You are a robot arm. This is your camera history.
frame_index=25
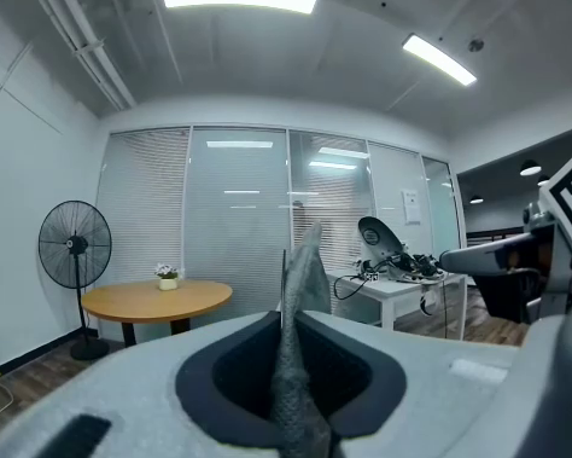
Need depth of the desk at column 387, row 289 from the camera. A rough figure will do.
approx. 100 centimeters
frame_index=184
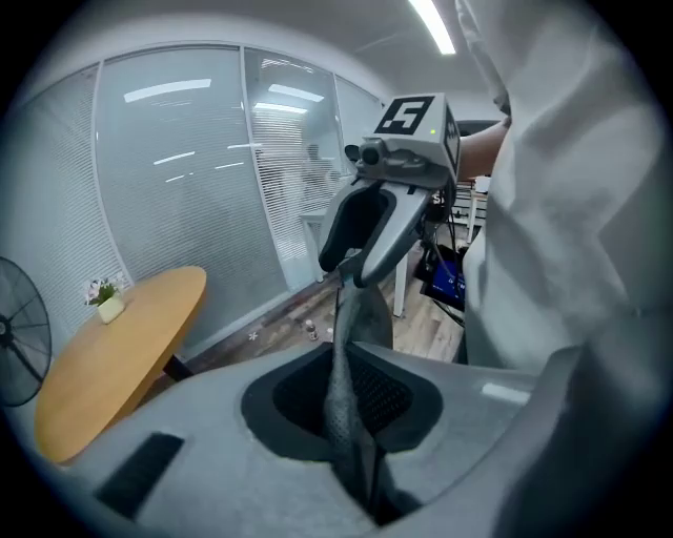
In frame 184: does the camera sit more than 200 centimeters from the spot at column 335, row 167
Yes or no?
no
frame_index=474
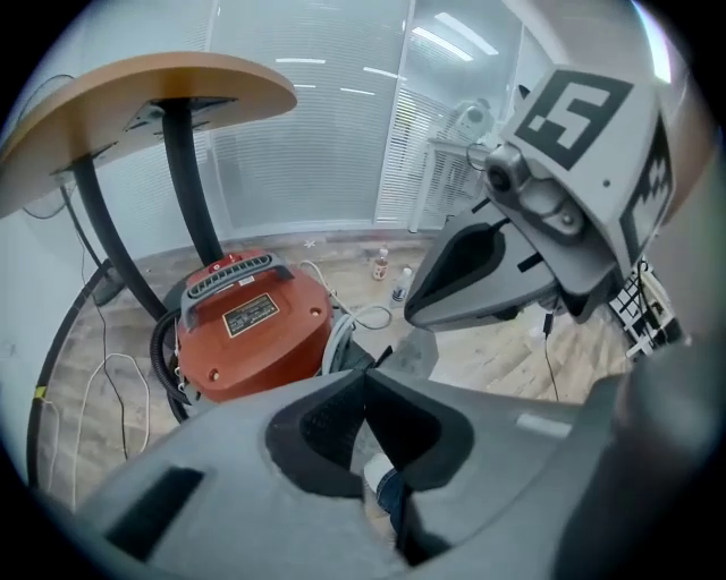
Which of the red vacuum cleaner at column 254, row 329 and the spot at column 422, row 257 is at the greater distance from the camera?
the spot at column 422, row 257
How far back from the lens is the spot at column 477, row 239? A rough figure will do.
approx. 12 centimeters
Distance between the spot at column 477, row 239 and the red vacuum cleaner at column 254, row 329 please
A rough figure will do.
approx. 22 centimeters
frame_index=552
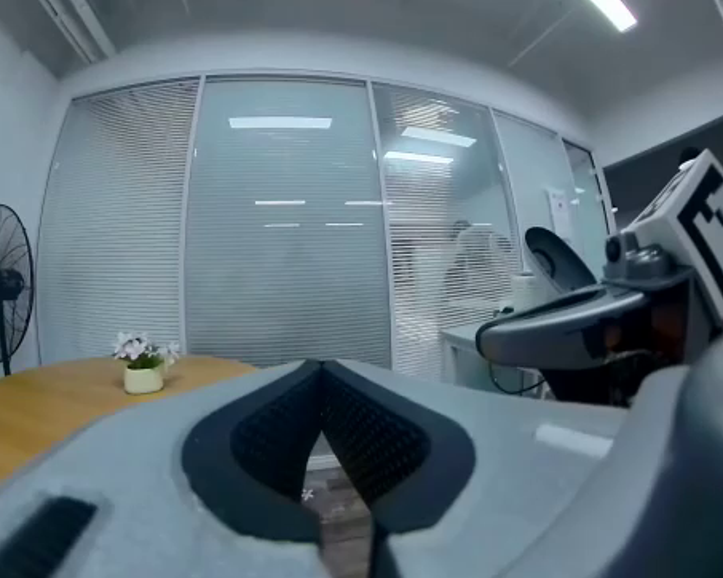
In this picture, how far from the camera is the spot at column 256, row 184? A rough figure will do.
approx. 107 centimeters
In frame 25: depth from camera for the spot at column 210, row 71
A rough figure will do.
approx. 179 centimeters
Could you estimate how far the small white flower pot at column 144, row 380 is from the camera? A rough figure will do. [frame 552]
approx. 54 centimeters
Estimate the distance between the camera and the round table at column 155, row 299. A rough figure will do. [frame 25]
approx. 88 centimeters
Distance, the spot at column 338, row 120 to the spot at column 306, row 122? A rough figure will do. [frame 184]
approx. 49 centimeters
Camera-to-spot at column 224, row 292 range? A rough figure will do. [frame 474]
approx. 19 centimeters
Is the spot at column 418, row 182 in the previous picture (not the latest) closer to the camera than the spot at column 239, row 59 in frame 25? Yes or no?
yes
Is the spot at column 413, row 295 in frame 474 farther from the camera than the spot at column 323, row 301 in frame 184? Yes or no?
no
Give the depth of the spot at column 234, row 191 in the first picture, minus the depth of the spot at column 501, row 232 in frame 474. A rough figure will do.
168 centimeters
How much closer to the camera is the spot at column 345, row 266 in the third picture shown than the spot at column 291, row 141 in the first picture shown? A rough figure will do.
99 centimeters
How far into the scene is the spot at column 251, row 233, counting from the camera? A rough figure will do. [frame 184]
approx. 114 centimeters
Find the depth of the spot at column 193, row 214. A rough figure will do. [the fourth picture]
approx. 98 centimeters
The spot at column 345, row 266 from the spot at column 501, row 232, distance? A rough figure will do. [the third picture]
approx. 91 centimeters
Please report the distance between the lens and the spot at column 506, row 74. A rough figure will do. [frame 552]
approx. 170 centimeters
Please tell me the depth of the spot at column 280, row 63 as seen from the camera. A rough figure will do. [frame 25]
approx. 199 centimeters
